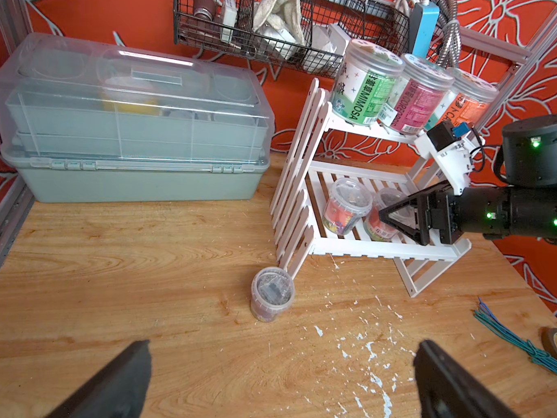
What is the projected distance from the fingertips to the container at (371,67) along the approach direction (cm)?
32.3 centimetres.
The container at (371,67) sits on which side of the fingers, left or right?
Right.
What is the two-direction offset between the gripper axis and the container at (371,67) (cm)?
Right by 11.8 centimetres, up by 6.9 centimetres.
